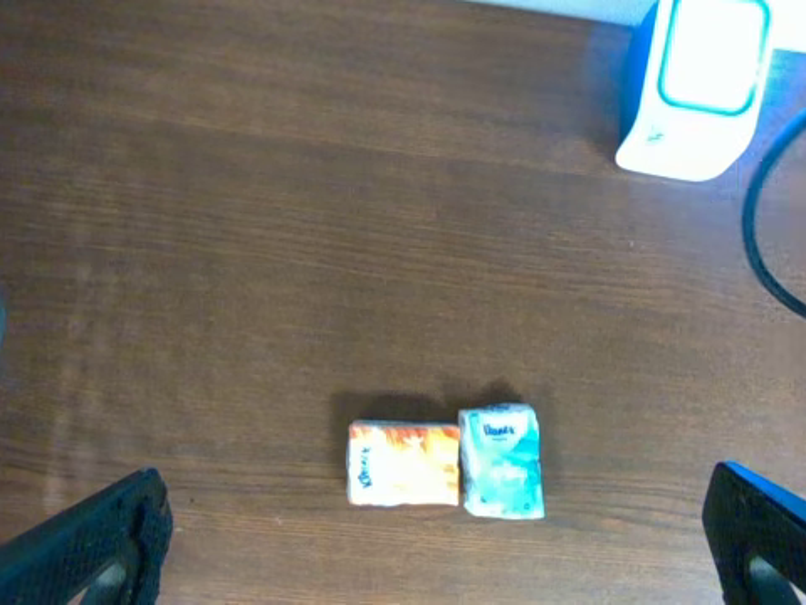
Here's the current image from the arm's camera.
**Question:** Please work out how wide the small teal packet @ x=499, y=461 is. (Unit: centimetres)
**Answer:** Measured across, the small teal packet @ x=499, y=461 comes to 5.3 centimetres.

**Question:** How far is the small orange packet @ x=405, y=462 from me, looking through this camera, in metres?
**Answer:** From the lens, the small orange packet @ x=405, y=462 is about 0.361 metres away.

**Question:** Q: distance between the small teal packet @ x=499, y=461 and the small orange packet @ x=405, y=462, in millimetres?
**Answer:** A string stretched from the small teal packet @ x=499, y=461 to the small orange packet @ x=405, y=462 would measure 62 millimetres.

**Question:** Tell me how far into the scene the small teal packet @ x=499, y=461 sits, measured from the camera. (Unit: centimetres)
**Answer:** The small teal packet @ x=499, y=461 has a depth from the camera of 36.3 centimetres.

